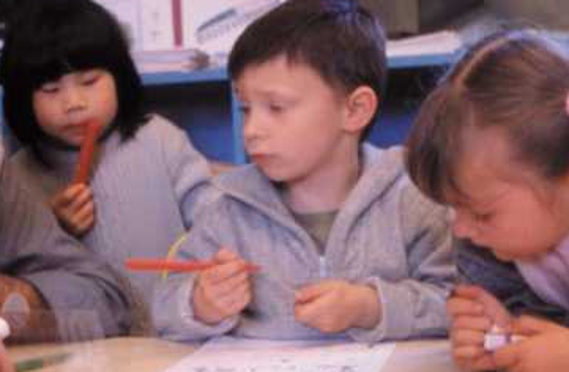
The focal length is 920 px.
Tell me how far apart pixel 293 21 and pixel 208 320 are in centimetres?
47

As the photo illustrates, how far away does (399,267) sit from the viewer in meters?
1.32

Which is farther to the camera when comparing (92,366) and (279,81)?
(279,81)

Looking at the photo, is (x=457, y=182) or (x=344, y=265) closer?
(x=457, y=182)

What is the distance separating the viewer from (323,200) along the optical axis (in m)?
1.41

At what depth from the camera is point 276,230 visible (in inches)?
53.7

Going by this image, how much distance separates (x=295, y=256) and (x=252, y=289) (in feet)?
0.28

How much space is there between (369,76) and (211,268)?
42cm

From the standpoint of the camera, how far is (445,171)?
101 centimetres

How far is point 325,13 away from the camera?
1.42 m

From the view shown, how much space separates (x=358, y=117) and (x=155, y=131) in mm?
466

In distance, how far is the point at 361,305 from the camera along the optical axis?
120 centimetres

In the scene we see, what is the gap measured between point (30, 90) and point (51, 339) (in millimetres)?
713

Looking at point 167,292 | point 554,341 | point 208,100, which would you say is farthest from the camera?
point 208,100

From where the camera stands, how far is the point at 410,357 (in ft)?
3.62

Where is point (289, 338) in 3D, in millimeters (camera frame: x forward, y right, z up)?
(1267, 6, -209)

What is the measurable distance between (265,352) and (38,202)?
519mm

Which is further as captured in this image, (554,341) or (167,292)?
(167,292)

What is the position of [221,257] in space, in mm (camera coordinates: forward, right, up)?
(1258, -87, -98)

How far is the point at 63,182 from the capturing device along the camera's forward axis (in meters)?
1.69

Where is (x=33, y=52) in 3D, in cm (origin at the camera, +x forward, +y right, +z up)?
(167, -46, 25)

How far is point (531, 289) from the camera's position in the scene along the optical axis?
3.64ft

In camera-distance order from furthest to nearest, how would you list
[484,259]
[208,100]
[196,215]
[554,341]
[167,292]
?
[208,100] → [196,215] → [167,292] → [484,259] → [554,341]
